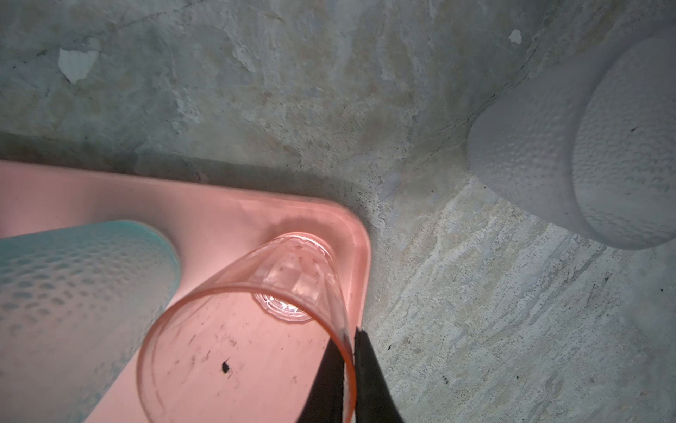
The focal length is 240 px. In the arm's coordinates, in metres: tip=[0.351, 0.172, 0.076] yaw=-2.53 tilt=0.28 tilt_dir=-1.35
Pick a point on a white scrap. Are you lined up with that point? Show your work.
White scrap: pixel (76, 62)
Where the gripper would land: (334, 271)
Error right in the picture ≈ -0.135 m
Error up in the picture ≈ 0.113 m
Picture right, in the arm's axes = (cos(yaw), sin(yaw)) = (cos(-2.53), sin(-2.53)) = (-0.819, -0.574)
Picture up, in the arm's axes = (-sin(yaw), cos(yaw)) = (0.574, -0.819)
Move = error right · picture right + error up · picture up = -0.135 · (-0.819, -0.574) + 0.113 · (0.574, -0.819) = (0.175, -0.015) m
New position = tip + move = (0.351, 0.172) + (0.175, -0.015) = (0.526, 0.157) m
Distance to move = √(0.175² + (-0.015)²) = 0.176 m
Lined up (within 0.02 m)? 0.176 ≥ 0.02, so no
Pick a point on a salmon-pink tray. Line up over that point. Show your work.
Salmon-pink tray: pixel (217, 222)
Where the gripper would land: (334, 271)
Error right in the picture ≈ -0.073 m
Error up in the picture ≈ 0.032 m
Picture right, in the arm's axes = (cos(yaw), sin(yaw)) = (cos(-2.53), sin(-2.53)) = (-0.819, -0.574)
Picture up, in the arm's axes = (-sin(yaw), cos(yaw)) = (0.574, -0.819)
Move = error right · picture right + error up · picture up = -0.073 · (-0.819, -0.574) + 0.032 · (0.574, -0.819) = (0.078, 0.016) m
New position = tip + move = (0.351, 0.172) + (0.078, 0.016) = (0.429, 0.188) m
Distance to move = √(0.078² + 0.016²) = 0.080 m
Lined up before moving (within 0.02 m)? 0.080 ≥ 0.02, so no
